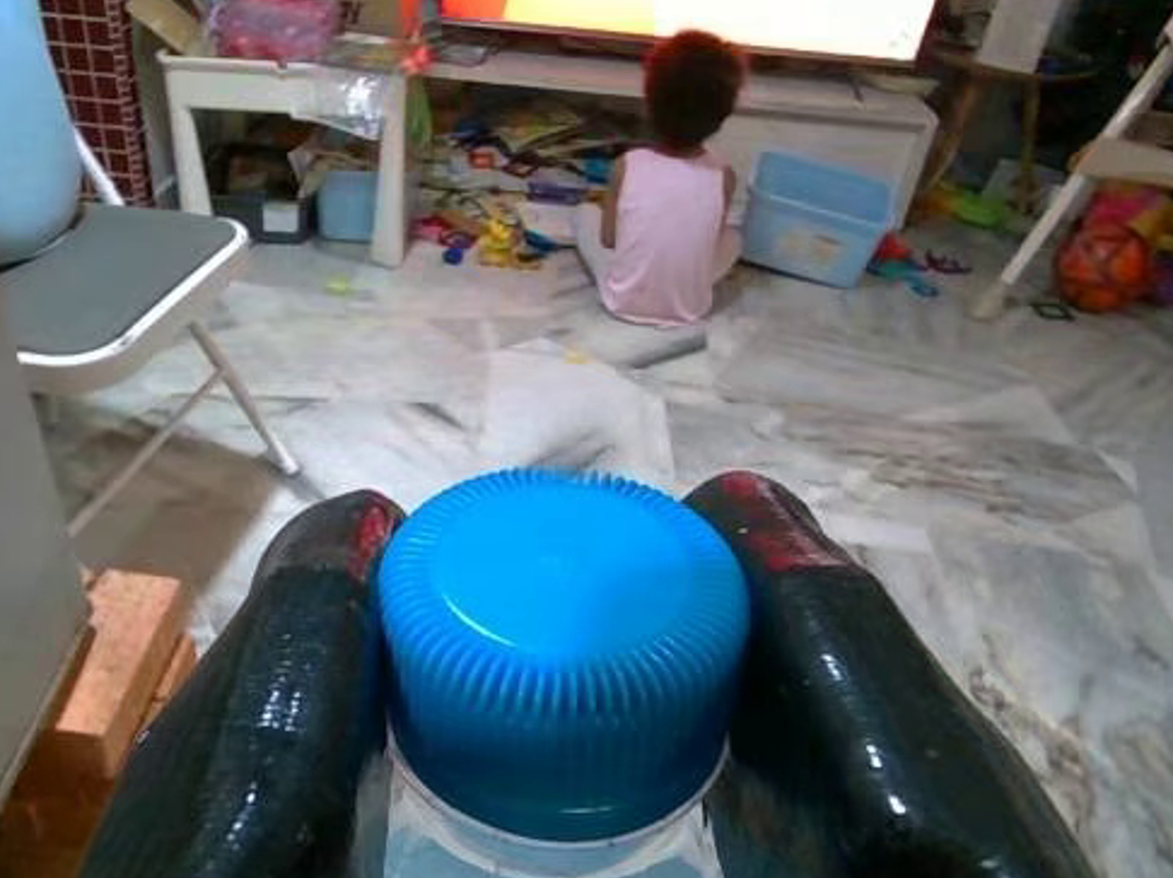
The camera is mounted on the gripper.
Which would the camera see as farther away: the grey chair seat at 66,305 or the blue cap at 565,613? The grey chair seat.
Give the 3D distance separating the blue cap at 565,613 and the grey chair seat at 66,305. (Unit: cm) 107 centimetres.
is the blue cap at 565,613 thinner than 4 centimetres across Yes.
